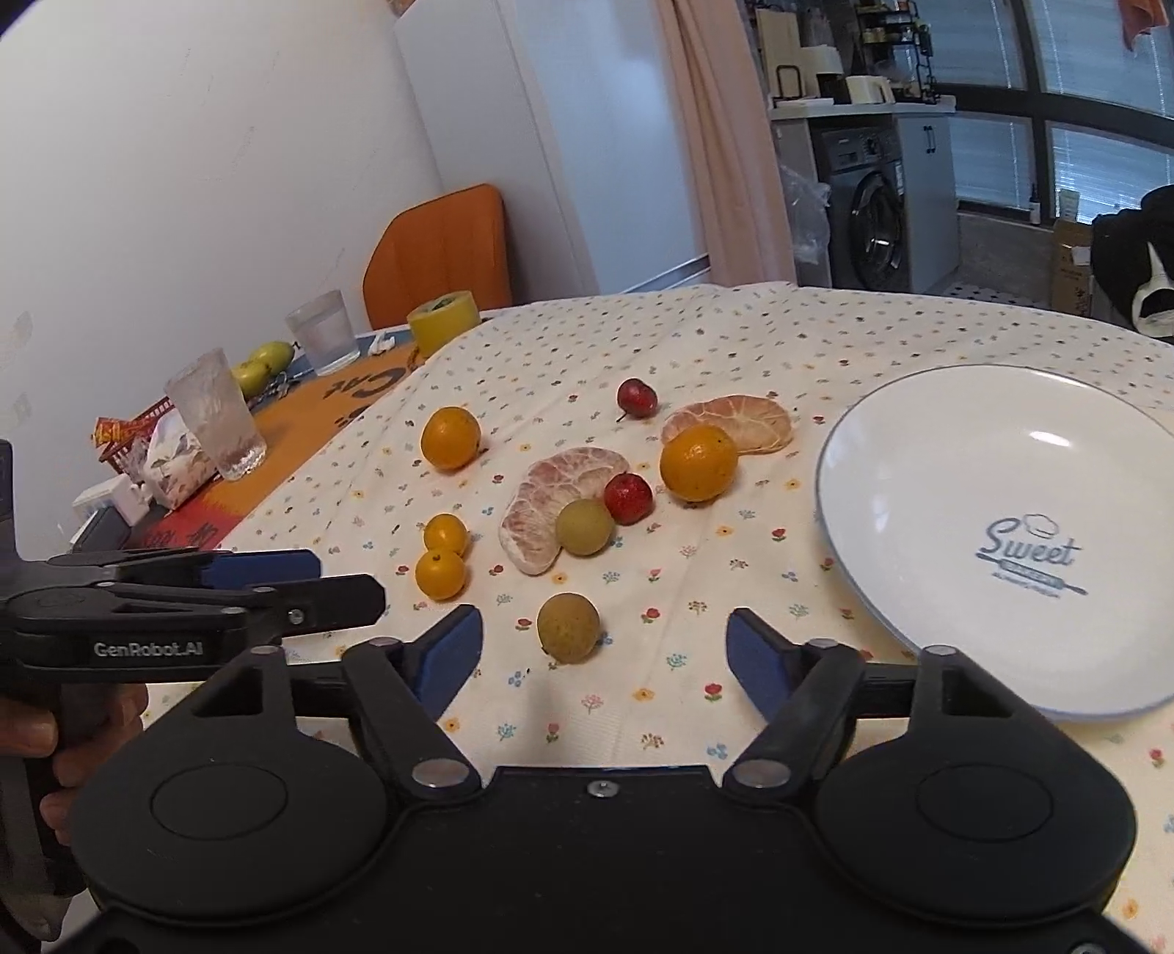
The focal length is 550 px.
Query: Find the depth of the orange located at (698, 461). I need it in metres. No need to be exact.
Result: 0.26 metres.
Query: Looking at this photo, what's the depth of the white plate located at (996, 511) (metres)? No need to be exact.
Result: 0.20 metres.
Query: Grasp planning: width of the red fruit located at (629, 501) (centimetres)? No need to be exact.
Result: 2 centimetres.
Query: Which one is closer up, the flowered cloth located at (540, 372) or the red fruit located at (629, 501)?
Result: The red fruit.
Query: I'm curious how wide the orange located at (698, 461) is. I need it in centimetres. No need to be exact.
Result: 4 centimetres.
